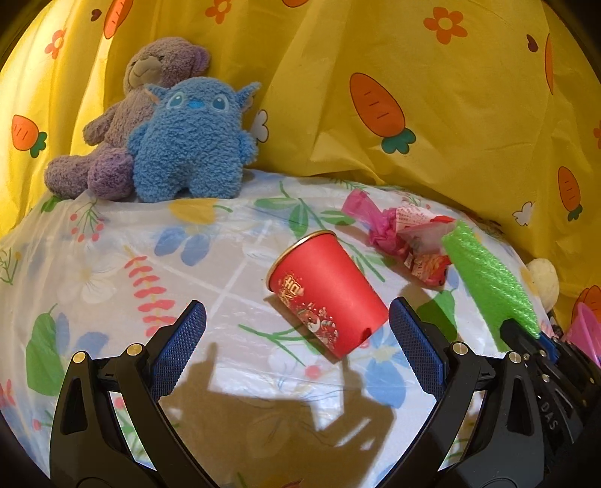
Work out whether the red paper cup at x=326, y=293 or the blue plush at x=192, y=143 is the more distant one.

blue plush

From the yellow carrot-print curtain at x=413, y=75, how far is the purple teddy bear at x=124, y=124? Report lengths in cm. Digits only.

52.8

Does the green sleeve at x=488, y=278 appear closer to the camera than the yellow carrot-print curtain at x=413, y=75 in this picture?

yes

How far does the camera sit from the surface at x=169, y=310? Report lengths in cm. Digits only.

17.1

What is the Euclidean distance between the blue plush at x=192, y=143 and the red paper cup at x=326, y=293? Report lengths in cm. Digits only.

25.1

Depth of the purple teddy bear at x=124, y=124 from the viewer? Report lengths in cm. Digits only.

29.9

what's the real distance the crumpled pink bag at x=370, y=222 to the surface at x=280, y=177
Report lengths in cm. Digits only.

17.7

